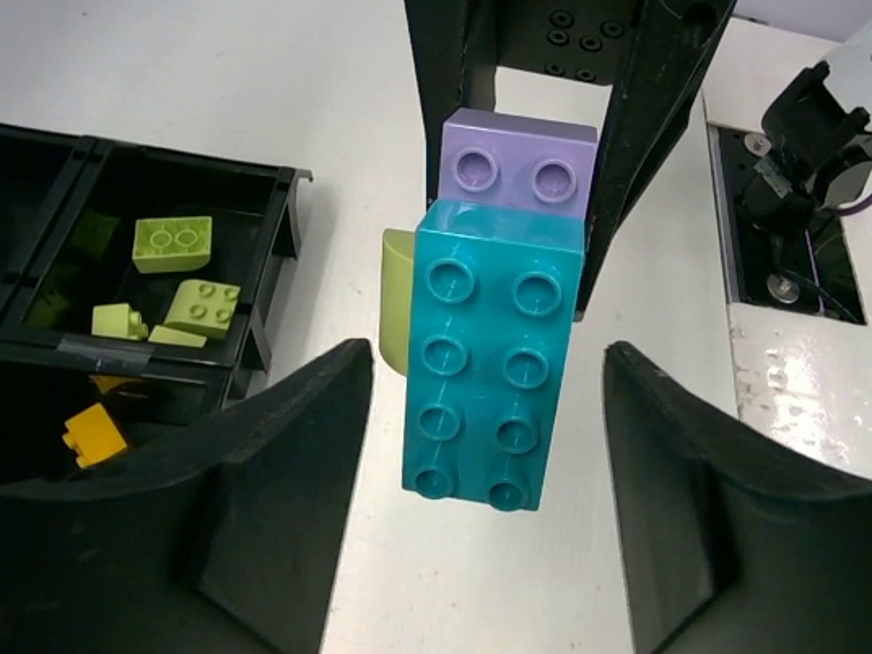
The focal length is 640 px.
In a mirror-image copy of this photo, is the lime green curved brick at <166, 243> to the right or left of the purple brick at <506, 161>?
Answer:
Right.
If two balls were rolled at equal speed straight from the camera, one to the lime green curved brick at <166, 243> and one to the purple brick at <506, 161>, which object would be hit later, the purple brick at <506, 161> or the lime green curved brick at <166, 243>?
Answer:
The lime green curved brick.
To drag the lime green curved brick at <166, 243> away from the purple brick at <506, 161>, should I pull it leftward in the picture?
Answer:
Yes.
Suppose a leash fixed at the camera lets a toy go as far as the lime green curved brick at <166, 243> at most. Could the toy get to the purple brick at <506, 161>?
Answer:
Yes.
